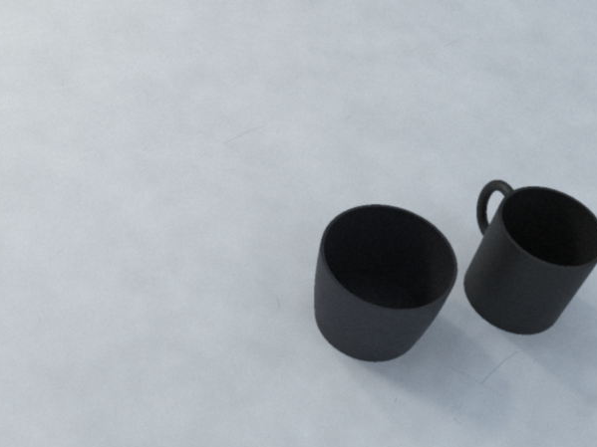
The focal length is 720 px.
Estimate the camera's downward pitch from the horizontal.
47°
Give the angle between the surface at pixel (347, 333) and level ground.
84°
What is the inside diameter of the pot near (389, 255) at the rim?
100 mm
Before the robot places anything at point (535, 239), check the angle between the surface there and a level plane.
90°
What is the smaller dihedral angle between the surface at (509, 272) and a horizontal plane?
90°
